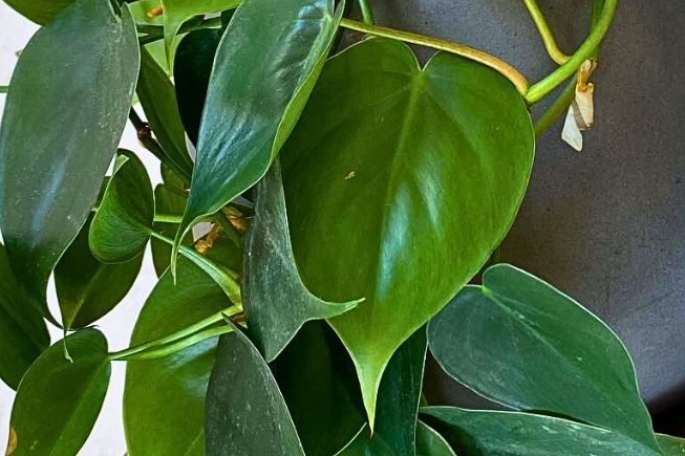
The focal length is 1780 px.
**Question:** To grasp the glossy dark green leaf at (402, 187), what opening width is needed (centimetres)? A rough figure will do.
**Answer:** 6 cm

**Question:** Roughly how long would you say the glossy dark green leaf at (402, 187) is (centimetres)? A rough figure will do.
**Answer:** 9 cm

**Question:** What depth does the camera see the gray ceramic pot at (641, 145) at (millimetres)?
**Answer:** 535 mm

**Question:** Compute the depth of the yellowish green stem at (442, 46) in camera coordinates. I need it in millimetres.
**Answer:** 486 mm

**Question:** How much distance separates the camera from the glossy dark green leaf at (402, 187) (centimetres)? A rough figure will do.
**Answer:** 46 cm

